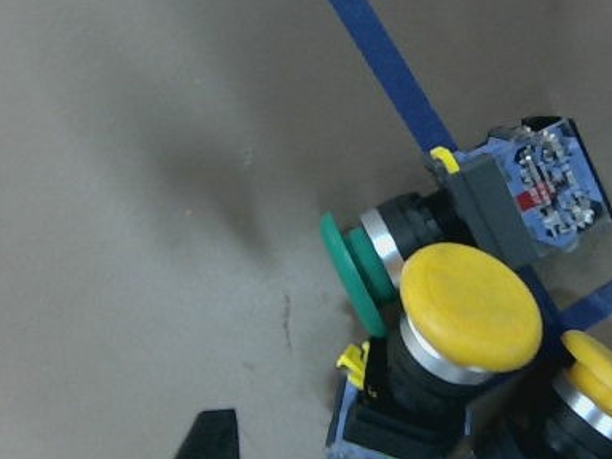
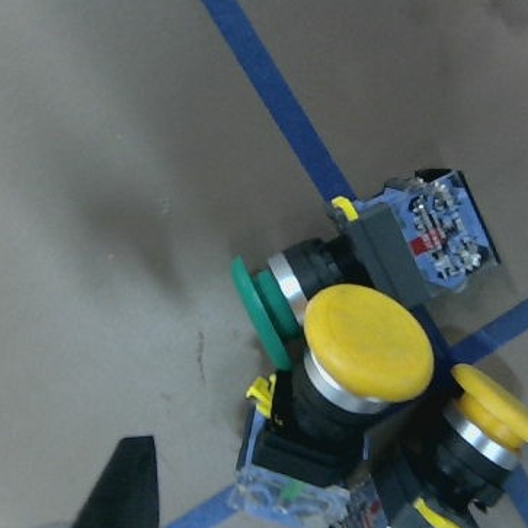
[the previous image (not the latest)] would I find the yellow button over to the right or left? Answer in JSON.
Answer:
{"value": "right"}
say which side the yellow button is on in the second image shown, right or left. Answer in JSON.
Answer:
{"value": "right"}
